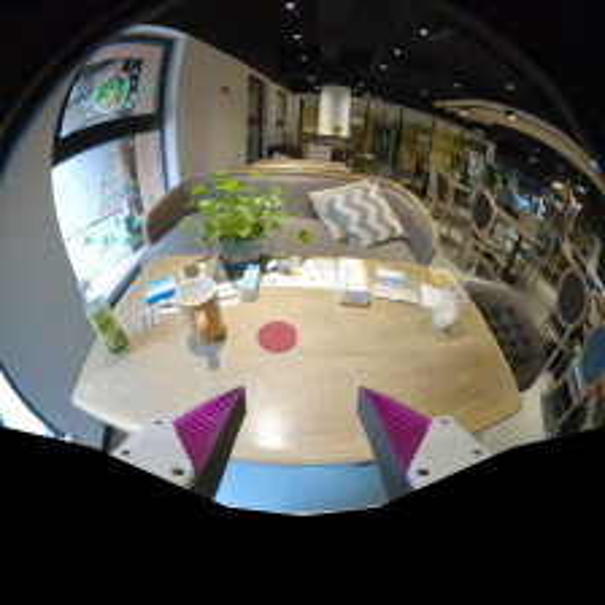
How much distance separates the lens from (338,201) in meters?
1.39

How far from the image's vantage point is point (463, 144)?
415.7cm

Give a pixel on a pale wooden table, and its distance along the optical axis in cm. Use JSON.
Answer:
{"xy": [311, 379], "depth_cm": 45.2}

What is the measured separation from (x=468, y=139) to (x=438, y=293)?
689.8 cm

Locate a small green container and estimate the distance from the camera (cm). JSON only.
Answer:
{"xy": [109, 328], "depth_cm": 38.4}

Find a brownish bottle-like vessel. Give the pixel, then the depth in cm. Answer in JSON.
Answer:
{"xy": [209, 309], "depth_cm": 43.6}

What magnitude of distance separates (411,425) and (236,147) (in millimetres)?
3532

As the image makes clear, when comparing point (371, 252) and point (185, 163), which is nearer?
point (371, 252)

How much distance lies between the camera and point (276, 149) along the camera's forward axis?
3.50 m

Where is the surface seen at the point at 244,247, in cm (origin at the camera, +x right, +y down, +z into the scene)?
(-16.8, -15.3, 64.1)

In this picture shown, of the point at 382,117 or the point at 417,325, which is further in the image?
the point at 382,117

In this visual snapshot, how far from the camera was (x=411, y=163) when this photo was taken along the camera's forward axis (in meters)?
5.02

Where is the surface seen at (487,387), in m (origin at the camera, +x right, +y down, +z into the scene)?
(0.456, 0.215, 0.417)

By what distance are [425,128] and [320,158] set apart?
372.2 centimetres

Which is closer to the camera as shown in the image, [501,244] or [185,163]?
[185,163]

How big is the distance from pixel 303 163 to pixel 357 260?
7.910 feet

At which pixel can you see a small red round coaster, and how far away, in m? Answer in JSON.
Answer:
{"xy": [276, 338], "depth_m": 0.525}

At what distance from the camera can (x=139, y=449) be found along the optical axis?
61 mm

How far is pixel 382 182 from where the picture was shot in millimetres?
1469

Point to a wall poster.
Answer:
(109, 95)

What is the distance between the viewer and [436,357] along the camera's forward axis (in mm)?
495

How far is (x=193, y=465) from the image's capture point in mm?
64

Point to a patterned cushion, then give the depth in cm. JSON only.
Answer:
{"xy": [355, 214], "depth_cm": 134.9}
